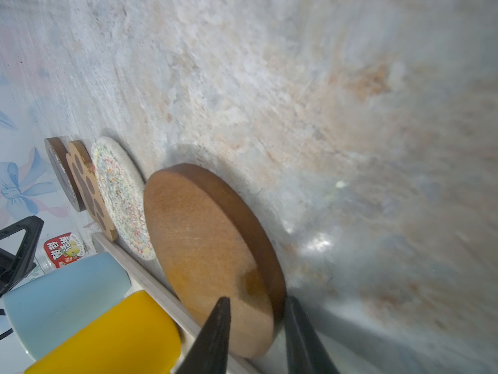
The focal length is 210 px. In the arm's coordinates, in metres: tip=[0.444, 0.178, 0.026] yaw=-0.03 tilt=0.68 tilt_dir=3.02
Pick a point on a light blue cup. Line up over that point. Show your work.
Light blue cup: at (54, 305)
Where the gripper would land: (255, 309)
Offset right in the image ≈ -0.233 m
Offset up in the image ≈ -0.119 m
Image right, in the arm's axes = (cos(yaw), sin(yaw)) = (cos(-0.03), sin(-0.03)) = (1.000, -0.030)
Image up, in the arm's axes = (-sin(yaw), cos(yaw)) = (0.030, 1.000)
Move = offset right * image right + offset up * image up = -0.233 * (1.000, -0.030) + (-0.119) * (0.030, 1.000) = (-0.237, -0.112) m
Goal = tip + move = (0.444, 0.178) + (-0.237, -0.112) = (0.207, 0.066) m
Distance to move = sqrt((-0.237)^2 + (-0.112)^2) = 0.262 m
Lined up already (within 0.02 m)? 0.262 >= 0.02, so no
